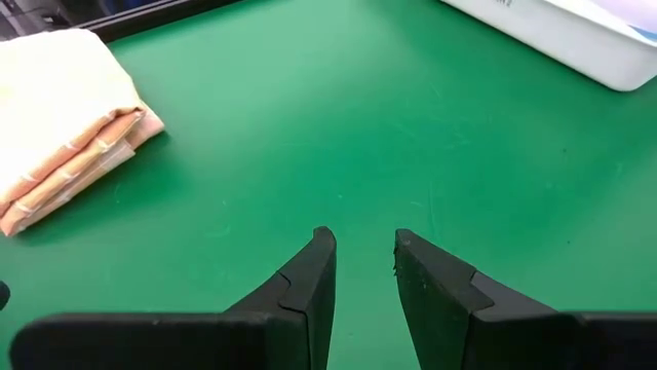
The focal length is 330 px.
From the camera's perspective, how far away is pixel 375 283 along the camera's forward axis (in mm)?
194

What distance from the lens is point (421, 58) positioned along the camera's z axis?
1.054 ft

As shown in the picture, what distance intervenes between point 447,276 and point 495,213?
0.168 metres

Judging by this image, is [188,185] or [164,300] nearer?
[164,300]

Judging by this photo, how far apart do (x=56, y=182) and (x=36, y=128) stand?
4.9 cm

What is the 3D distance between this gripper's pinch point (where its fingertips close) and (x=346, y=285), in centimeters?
9.2

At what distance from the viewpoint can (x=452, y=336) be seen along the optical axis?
0.219 feet

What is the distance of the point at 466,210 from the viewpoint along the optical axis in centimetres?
22.0

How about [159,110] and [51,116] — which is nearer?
[51,116]

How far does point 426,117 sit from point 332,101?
0.081m

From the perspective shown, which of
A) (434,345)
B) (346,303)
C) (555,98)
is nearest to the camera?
(434,345)

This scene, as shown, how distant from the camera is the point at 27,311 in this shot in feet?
0.619

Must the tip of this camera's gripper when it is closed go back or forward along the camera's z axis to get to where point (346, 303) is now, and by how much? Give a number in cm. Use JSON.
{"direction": "forward", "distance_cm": 7.8}

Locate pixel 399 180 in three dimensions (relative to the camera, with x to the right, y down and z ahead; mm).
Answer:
(49, -6, 237)

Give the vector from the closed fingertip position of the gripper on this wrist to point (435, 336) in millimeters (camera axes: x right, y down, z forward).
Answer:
(13, 14, -36)

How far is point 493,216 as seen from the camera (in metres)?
0.217

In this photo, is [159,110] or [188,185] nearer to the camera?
[188,185]

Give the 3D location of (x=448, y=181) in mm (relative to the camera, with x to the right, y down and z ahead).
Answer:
(82, -6, 234)

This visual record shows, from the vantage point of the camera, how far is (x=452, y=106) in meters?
0.279

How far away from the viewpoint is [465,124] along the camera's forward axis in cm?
26.7

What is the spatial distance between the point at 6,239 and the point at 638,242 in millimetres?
403

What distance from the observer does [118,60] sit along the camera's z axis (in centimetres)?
33.9

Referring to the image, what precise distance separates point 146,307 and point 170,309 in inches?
0.58

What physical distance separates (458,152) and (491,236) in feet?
0.233

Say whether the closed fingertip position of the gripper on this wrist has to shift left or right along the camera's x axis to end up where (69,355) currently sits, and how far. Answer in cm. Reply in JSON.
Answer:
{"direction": "left", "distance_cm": 3.9}

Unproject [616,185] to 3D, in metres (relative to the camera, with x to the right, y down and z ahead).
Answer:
(0.197, -0.003, 0.227)

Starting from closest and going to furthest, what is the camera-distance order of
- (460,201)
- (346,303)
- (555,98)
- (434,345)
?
(434,345)
(346,303)
(460,201)
(555,98)
